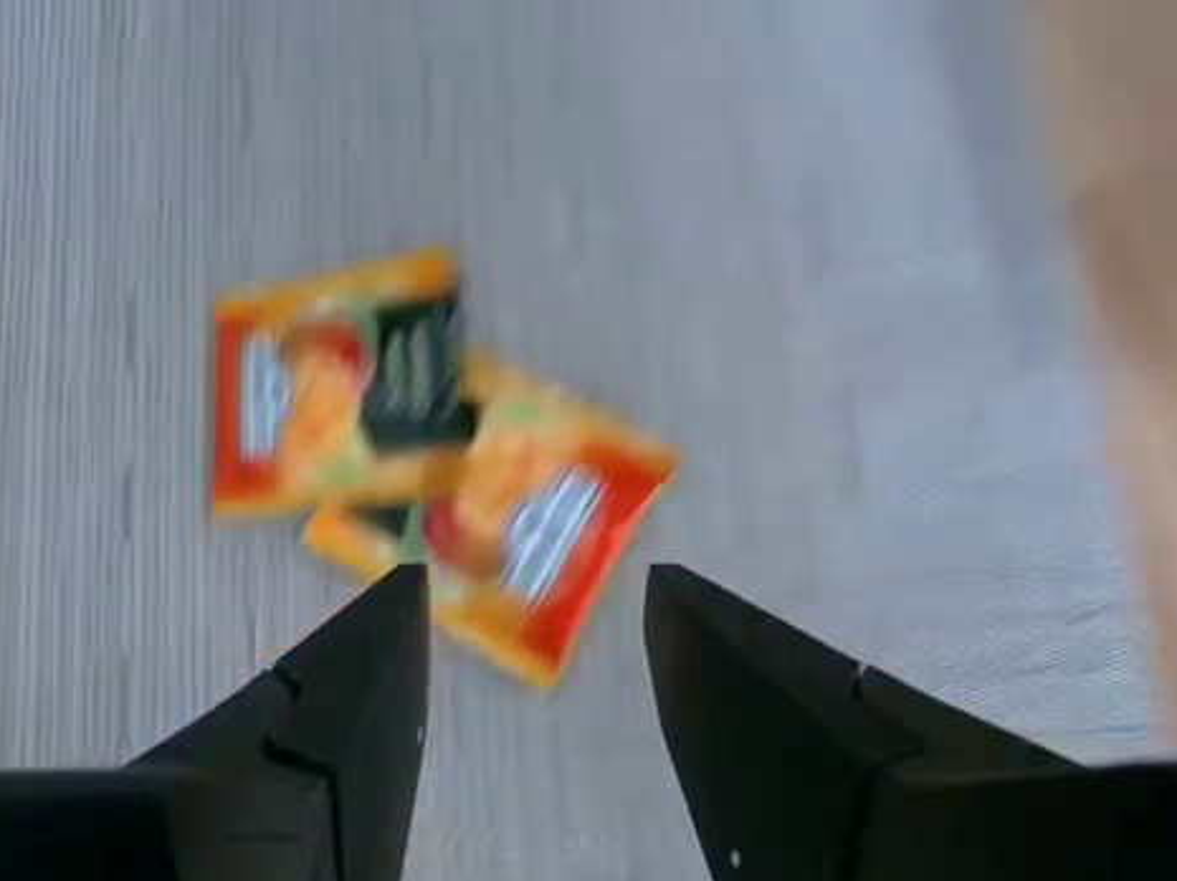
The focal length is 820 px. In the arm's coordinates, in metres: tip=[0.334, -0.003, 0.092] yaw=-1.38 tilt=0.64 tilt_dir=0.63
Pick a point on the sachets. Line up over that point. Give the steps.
Sachets: at (426, 464)
Spot straight below the gripper: (636, 612)
Offset right in the image: about -0.052 m
Offset up in the image: about 0.038 m
Image right, in the arm's axes = (cos(yaw), sin(yaw)) = (cos(-1.38), sin(-1.38)) = (0.190, -0.982)
Image up, in the arm's axes = (-sin(yaw), cos(yaw)) = (0.982, 0.190)
Move = offset right * image right + offset up * image up = -0.052 * (0.190, -0.982) + 0.038 * (0.982, 0.190) = (0.027, 0.058) m
Target = tip + move = (0.334, -0.003) + (0.027, 0.058) = (0.361, 0.055) m
Length of the move = sqrt(0.027^2 + 0.058^2) = 0.064 m
Lined up before moving (within 0.02 m)? 0.064 >= 0.02, so no
